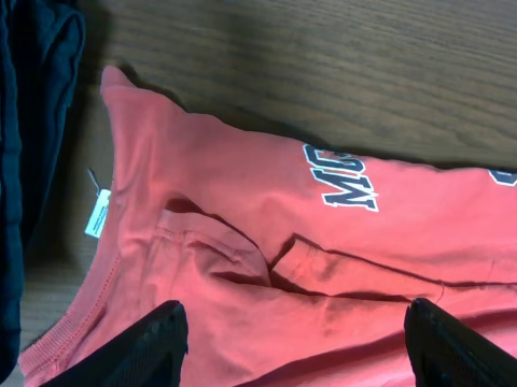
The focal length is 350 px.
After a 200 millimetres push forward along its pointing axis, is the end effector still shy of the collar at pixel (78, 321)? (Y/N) N.
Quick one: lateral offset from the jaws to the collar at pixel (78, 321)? Left by 0.144 metres.
